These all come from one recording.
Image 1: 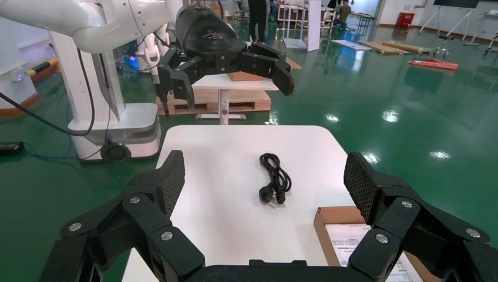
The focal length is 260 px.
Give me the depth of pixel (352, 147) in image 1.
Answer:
About 2.29 meters.
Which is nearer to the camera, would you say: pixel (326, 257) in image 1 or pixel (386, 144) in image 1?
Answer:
Pixel (326, 257) in image 1.
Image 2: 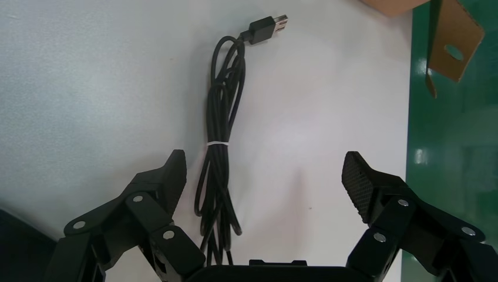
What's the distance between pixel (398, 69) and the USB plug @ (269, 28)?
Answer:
About 0.17 meters.
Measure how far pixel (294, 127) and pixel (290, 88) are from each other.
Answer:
About 0.03 meters.
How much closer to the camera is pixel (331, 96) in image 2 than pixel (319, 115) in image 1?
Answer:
2.55 meters.
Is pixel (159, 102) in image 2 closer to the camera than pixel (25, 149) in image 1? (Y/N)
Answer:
Y.
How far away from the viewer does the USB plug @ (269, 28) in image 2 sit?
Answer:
About 0.18 meters.
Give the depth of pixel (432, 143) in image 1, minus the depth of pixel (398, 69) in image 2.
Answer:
2.08 meters.
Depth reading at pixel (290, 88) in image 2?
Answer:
About 0.21 meters.
